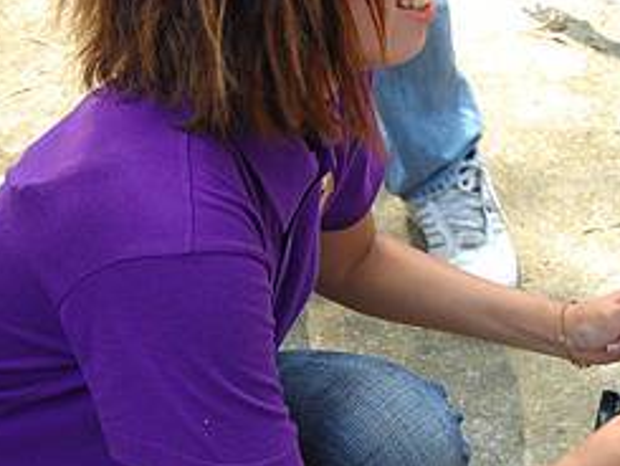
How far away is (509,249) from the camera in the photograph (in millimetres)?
2656

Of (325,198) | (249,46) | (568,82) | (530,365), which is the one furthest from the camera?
(568,82)

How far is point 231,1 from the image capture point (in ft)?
4.49

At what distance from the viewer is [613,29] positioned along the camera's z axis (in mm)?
3307

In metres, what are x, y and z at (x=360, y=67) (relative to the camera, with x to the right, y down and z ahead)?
(0.05, -0.15, 1.45)

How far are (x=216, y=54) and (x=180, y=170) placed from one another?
11 cm

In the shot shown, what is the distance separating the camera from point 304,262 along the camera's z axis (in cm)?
166

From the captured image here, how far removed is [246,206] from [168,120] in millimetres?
103

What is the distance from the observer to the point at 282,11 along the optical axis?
4.47 feet

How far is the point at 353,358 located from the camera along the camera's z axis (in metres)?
1.88

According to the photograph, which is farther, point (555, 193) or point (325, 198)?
point (555, 193)

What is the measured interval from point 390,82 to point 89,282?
1271 millimetres

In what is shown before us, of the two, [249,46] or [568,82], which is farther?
[568,82]

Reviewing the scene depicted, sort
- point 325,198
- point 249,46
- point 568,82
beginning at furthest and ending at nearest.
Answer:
point 568,82
point 325,198
point 249,46

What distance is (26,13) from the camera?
3.58 metres

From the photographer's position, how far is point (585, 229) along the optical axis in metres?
2.76

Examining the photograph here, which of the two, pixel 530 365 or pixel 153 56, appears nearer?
pixel 153 56

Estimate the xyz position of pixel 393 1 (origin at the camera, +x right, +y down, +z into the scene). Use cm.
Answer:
(8, -21, 145)

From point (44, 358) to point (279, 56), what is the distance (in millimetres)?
379

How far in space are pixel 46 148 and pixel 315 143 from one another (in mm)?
259

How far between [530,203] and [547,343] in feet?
3.18

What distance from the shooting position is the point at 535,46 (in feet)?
10.7

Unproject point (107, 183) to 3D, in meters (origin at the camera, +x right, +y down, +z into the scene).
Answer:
(-0.17, -0.04, 1.39)
